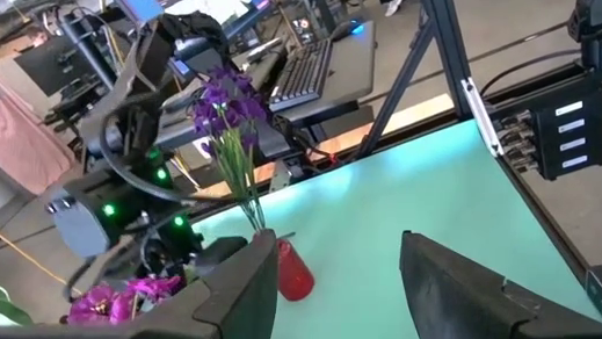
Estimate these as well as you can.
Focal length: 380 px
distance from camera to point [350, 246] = 63 centimetres
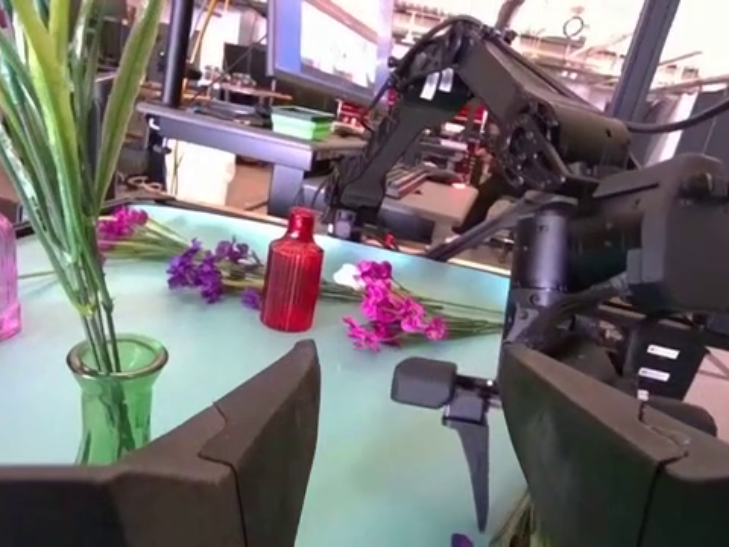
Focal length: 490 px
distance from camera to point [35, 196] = 17 centimetres
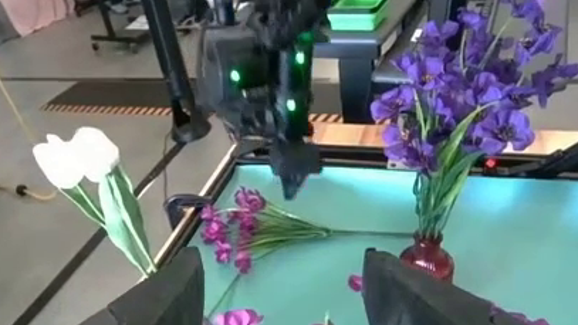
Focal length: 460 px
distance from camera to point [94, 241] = 206 centimetres
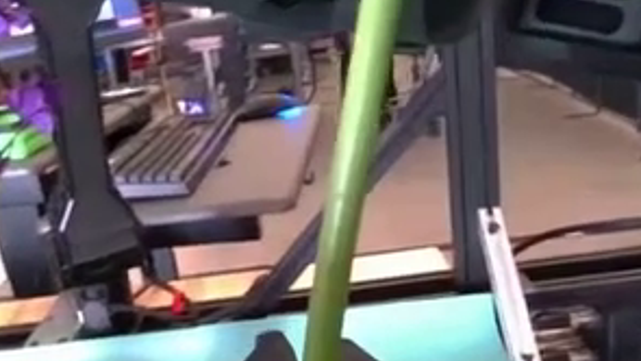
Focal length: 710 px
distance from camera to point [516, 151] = 398 centimetres
